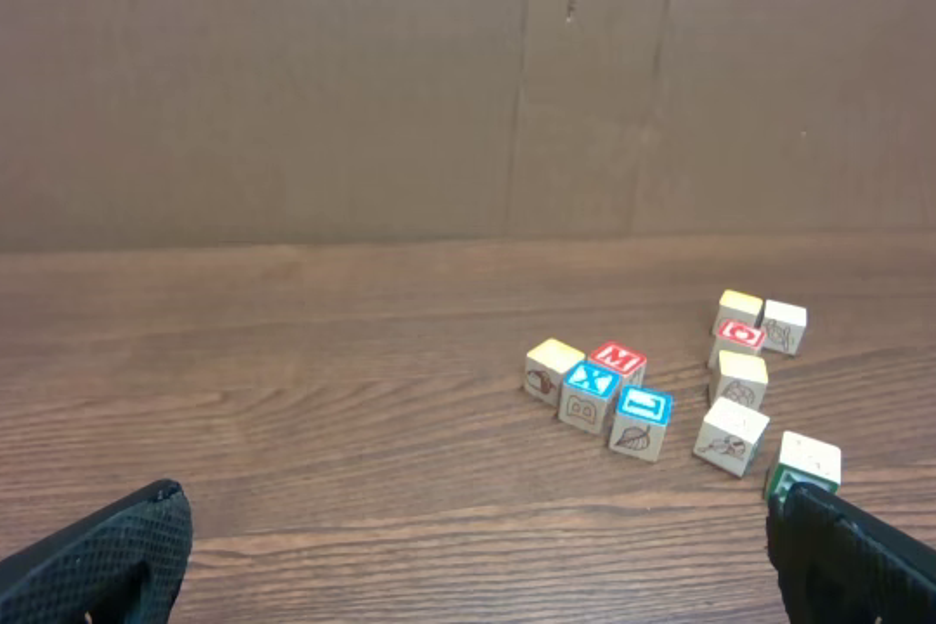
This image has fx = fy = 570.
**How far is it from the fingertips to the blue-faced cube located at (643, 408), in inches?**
10.4

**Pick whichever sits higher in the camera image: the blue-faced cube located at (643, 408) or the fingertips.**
the blue-faced cube located at (643, 408)

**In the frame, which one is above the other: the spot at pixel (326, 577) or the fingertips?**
the fingertips

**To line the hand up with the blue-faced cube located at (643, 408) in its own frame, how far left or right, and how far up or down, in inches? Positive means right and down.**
[4.0, 5.0]

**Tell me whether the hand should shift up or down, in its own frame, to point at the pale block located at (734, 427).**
down

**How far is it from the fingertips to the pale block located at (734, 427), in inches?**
11.0

